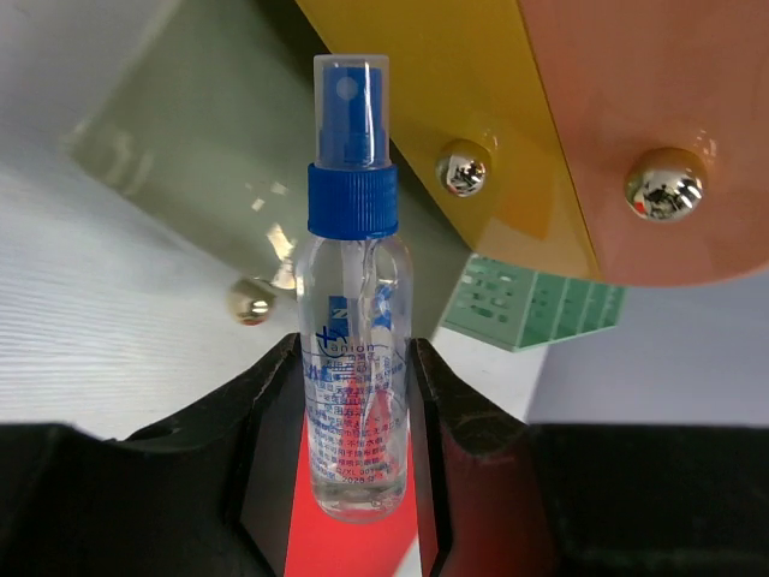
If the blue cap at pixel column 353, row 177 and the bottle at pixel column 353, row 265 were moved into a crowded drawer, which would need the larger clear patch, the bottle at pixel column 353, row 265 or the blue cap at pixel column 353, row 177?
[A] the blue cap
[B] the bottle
[B] the bottle

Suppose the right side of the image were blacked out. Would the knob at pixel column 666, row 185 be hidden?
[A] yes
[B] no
[A] yes

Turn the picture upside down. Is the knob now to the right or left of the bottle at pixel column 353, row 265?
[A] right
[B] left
[B] left

